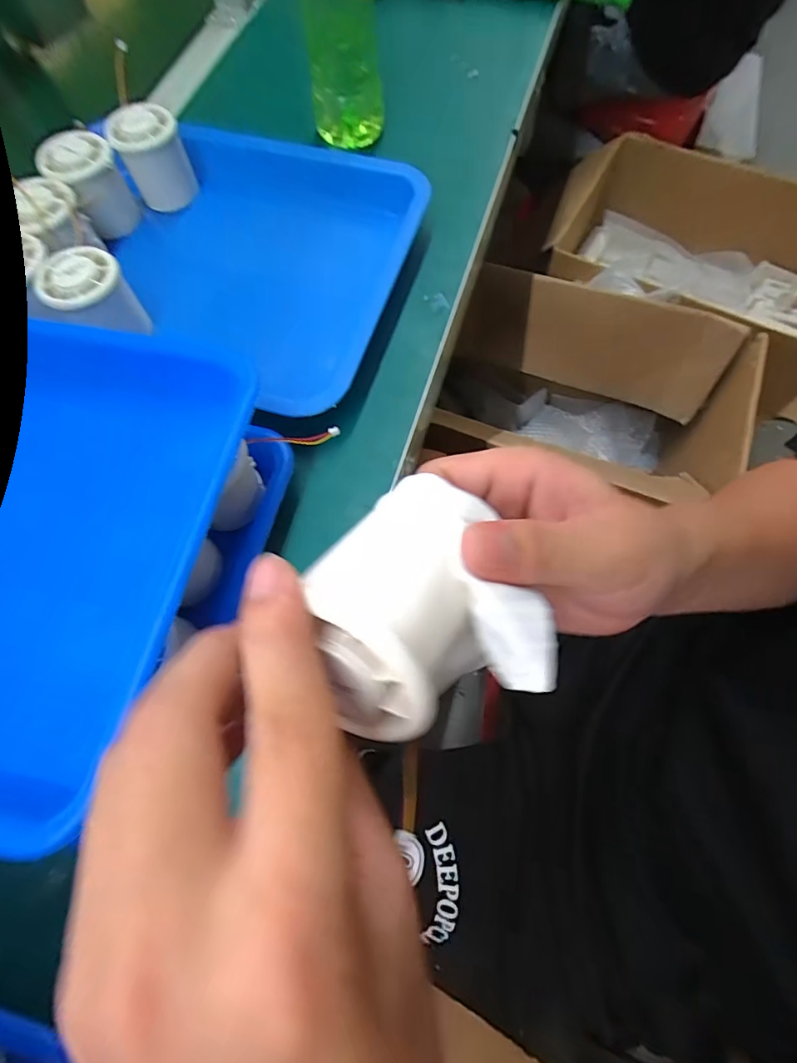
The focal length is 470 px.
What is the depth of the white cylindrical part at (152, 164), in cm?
40.5
